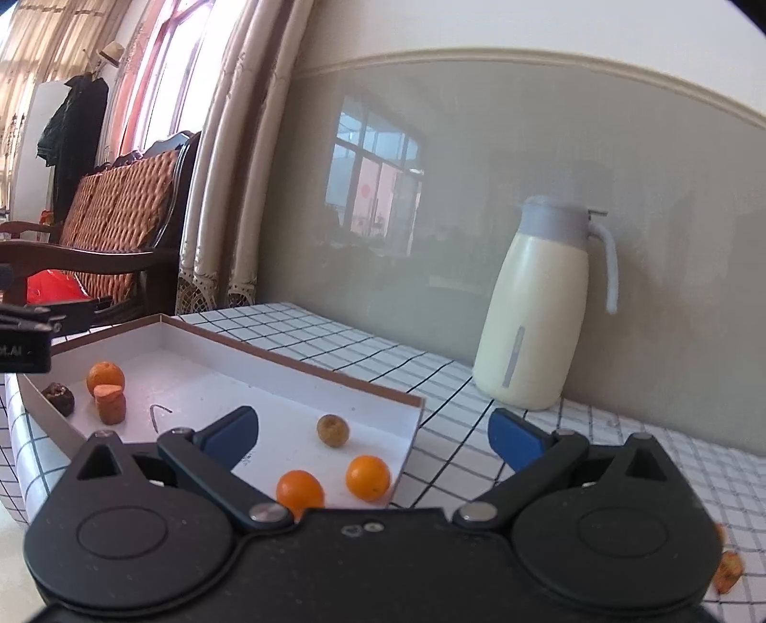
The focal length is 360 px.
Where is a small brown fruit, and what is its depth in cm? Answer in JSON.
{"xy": [331, 427], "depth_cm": 28.1}
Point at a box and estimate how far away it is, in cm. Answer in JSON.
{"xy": [192, 375], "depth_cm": 34.9}
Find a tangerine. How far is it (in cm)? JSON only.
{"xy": [368, 477], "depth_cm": 22.4}
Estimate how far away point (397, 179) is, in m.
0.60
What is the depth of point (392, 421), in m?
0.32
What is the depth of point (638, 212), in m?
0.40
